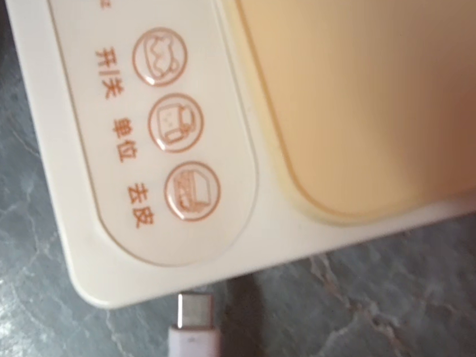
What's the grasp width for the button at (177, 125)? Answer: 1.2cm
